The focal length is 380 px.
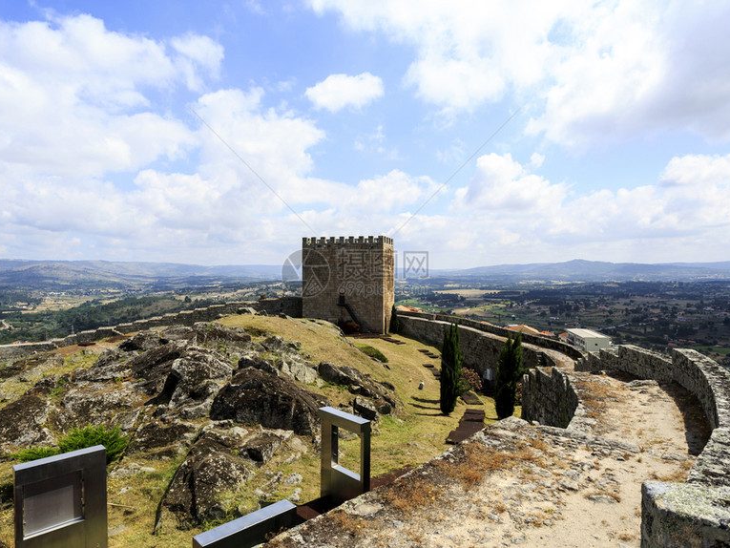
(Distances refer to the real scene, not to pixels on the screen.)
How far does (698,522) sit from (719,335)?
3724 inches

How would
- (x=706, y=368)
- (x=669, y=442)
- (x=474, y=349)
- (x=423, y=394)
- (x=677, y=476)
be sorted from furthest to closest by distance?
(x=474, y=349)
(x=423, y=394)
(x=706, y=368)
(x=669, y=442)
(x=677, y=476)

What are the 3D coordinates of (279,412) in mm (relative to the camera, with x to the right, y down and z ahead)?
(-2220, 3592, 9736)

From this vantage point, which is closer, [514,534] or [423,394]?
[514,534]

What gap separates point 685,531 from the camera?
2574mm

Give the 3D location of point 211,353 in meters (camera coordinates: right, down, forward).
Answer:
(-4.95, 2.59, 12.11)

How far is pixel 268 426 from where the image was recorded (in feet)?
31.2

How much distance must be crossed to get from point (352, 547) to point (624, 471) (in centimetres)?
424

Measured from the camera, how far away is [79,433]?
309 inches

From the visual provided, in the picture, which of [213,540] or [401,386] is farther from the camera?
[401,386]

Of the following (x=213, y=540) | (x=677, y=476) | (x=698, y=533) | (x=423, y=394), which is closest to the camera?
(x=698, y=533)

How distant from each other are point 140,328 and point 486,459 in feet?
88.5

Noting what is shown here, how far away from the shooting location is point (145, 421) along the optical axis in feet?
30.2

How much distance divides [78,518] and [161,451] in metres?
3.24

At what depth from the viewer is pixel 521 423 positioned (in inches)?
269

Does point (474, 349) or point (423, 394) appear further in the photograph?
point (474, 349)

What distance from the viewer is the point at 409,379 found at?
21.2m

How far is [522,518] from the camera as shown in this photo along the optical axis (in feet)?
14.3

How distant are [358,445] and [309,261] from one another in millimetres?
22751

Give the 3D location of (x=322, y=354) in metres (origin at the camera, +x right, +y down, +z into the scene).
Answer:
(-2.01, 3.77, 17.57)

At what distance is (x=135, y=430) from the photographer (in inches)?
355

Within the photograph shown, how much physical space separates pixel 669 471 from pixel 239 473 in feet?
23.1

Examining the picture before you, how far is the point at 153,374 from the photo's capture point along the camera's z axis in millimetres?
11536
